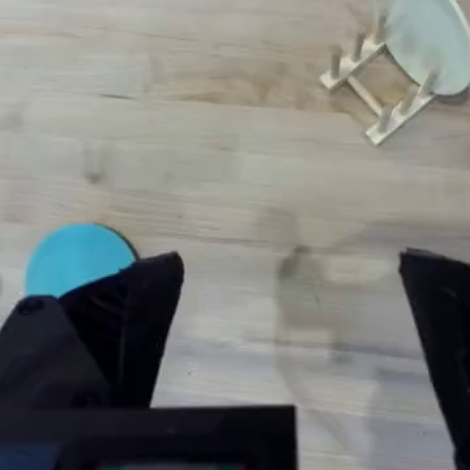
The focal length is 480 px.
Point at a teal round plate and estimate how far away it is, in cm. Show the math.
Location: (82, 253)
Opposite edges: (26, 276), (120, 237)
Apparent span = √((120 − 26)² + (276 − 237)²) = 102 px
Real span ≈ 10.3 cm
Distance from the camera = focal length × real span / apparent span = 480 × 10.3 / 102 = 48.5 cm
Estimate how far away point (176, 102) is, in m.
0.473
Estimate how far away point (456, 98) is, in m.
0.452
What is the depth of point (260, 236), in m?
0.459
